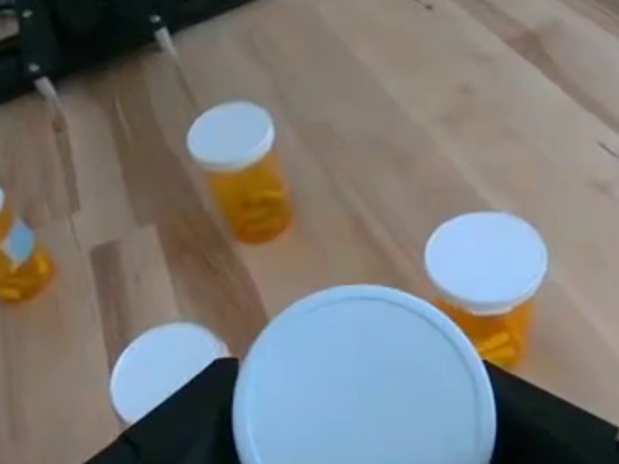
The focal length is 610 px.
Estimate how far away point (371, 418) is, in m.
0.079
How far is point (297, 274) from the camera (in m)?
0.330
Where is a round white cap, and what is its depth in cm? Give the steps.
Location: (232, 131)
Edge pixels: (192, 156), (269, 118)
Apparent size = sqrt((269 - 192)**2 + (156 - 118)**2) = 86 px
Physical size ~ 4.4 cm
Distance from the camera = focal length * physical size / apparent size = 610 * 4.4 / 86 = 31.2 cm
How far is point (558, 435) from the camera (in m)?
0.075
